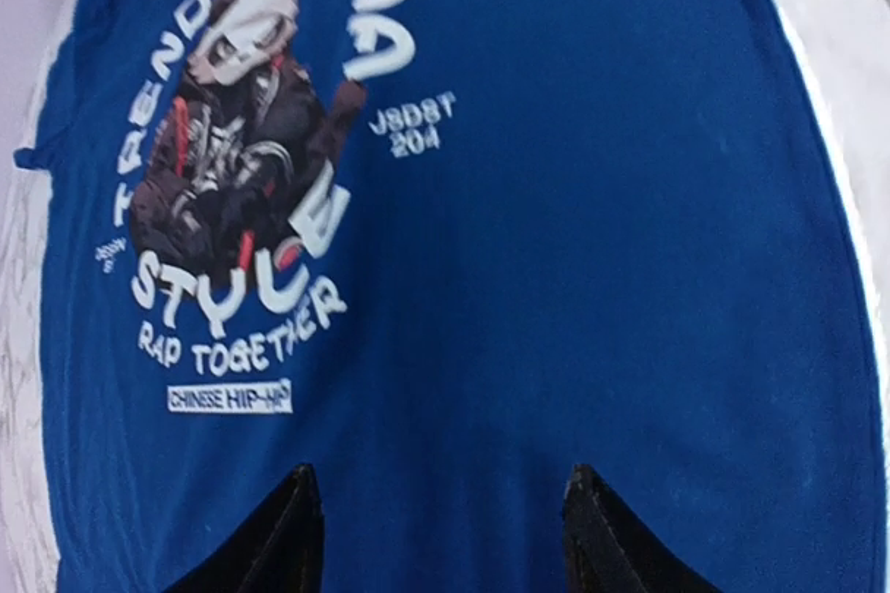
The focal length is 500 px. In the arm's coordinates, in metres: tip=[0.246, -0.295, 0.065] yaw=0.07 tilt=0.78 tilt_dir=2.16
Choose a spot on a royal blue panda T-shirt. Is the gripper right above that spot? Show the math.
Royal blue panda T-shirt: at (447, 205)
Going straight down, the gripper lands at: (510, 450)
Offset right in the image ≈ -0.021 m
Offset up in the image ≈ 0.075 m
Image right, in the arm's axes = (cos(yaw), sin(yaw)) = (cos(0.07), sin(0.07)) = (0.998, 0.070)
Image up, in the arm's axes = (-sin(yaw), cos(yaw)) = (-0.070, 0.998)
Move = offset right · image right + offset up · image up = -0.021 · (0.998, 0.070) + 0.075 · (-0.070, 0.998) = (-0.026, 0.073) m
Target = tip + move = (0.246, -0.295) + (-0.026, 0.073) = (0.220, -0.222) m
Length of the move = √((-0.026)² + 0.073²) = 0.077 m
Lined up (within 0.02 m)? 0.077 ≥ 0.02, so no
